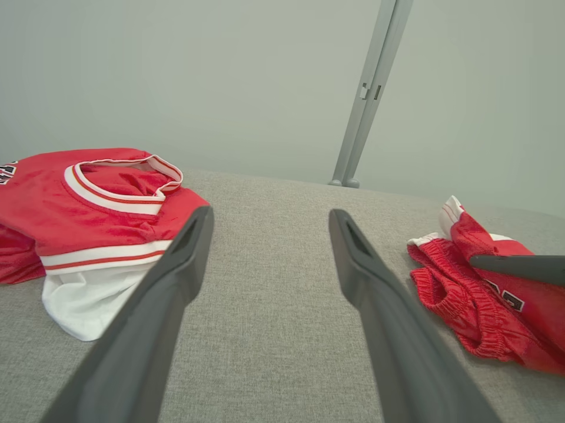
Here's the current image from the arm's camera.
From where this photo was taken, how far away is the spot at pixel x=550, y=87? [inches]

About 28.2 in.

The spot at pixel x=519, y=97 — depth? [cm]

Looks like 72.4 cm.

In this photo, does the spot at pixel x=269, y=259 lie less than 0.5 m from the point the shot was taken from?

Yes.

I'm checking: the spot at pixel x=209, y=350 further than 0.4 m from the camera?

No.

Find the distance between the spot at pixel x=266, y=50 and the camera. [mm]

Roughly 605 mm.

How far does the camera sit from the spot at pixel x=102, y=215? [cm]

Maybe 24.0 cm.

